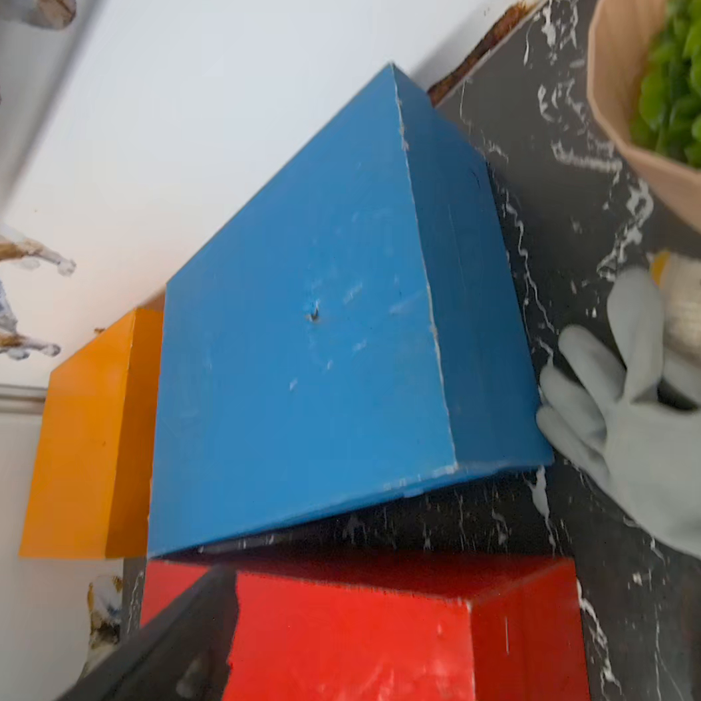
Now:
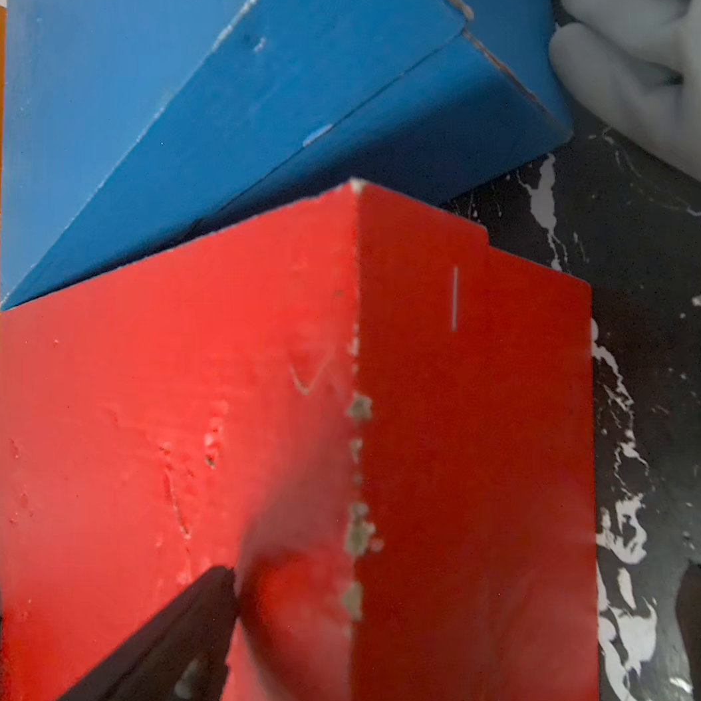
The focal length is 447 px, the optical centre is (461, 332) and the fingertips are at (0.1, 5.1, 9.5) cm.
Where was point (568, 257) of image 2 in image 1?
[558, 536]
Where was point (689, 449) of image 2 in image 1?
[642, 675]
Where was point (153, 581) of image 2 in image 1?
out of view
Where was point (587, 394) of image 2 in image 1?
[579, 634]
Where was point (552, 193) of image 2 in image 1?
[545, 492]
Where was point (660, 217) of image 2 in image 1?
[609, 521]
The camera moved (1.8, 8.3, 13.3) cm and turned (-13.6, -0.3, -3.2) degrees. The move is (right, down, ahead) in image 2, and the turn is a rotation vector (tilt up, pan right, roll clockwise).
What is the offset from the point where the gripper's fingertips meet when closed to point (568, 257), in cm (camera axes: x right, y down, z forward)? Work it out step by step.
Same point in image 1: (558, 536)
Lens distortion: small, but non-square pixels can throw off triangulation
Depth by eye ≈ 17.6 cm
Right of the camera ≈ 4.2 cm
Down from the camera ≈ -2.8 cm
Offset = (right, down, depth) − fingertips = (4.2, -2.8, 17.6) − (0.1, 5.1, 9.5) = (4.1, -7.9, 8.1) cm
Between the fingers? no
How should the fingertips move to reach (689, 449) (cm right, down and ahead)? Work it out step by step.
Same point in image 1: (642, 675)
Lens distortion: small, but non-square pixels can throw off triangulation
Depth by eye ≈ 14.6 cm
Right of the camera ≈ 7.5 cm
Down from the camera ≈ 3.6 cm
Offset = (right, down, depth) − fingertips = (7.5, 3.6, 14.6) − (0.1, 5.1, 9.5) = (7.4, -1.5, 5.1) cm
Between the fingers? no
